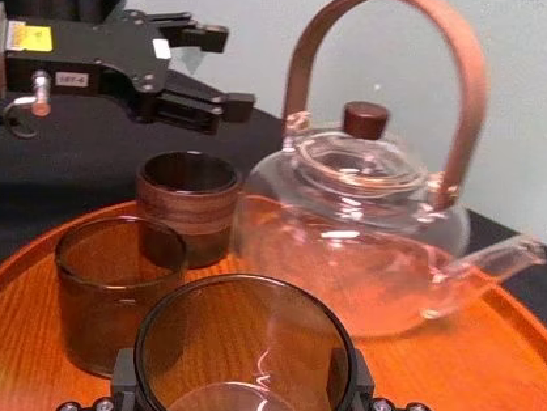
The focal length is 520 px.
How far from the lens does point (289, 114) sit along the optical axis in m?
0.35

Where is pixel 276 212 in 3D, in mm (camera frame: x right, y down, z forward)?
(1, 4, 303)

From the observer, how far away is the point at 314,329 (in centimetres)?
18.5

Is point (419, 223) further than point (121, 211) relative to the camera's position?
No

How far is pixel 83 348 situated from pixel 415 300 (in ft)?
0.60

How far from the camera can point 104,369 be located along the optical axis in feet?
0.83

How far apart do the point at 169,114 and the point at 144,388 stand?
8.03 inches

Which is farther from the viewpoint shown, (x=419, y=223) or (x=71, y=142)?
(x=71, y=142)

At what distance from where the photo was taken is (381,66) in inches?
22.36

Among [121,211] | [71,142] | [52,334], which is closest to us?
[52,334]

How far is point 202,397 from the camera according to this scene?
195 mm

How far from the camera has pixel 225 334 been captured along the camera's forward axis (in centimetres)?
19.5

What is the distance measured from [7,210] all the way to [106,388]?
0.22m

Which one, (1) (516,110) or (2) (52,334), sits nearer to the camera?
(2) (52,334)

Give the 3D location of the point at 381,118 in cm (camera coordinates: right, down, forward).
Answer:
(6.1, -5.0, 30.4)

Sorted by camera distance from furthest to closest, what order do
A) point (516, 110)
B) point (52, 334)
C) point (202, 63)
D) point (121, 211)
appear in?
point (202, 63), point (516, 110), point (121, 211), point (52, 334)

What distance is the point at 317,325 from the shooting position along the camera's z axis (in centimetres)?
18.4

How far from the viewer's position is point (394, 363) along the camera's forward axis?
0.983 ft

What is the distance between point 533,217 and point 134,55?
1.229 feet

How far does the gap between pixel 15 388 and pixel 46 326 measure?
4.6 cm

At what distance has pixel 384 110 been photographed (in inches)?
12.18

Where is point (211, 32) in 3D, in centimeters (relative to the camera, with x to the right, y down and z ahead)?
(-4.7, -12.9, 38.2)

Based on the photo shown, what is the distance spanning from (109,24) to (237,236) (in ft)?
0.55
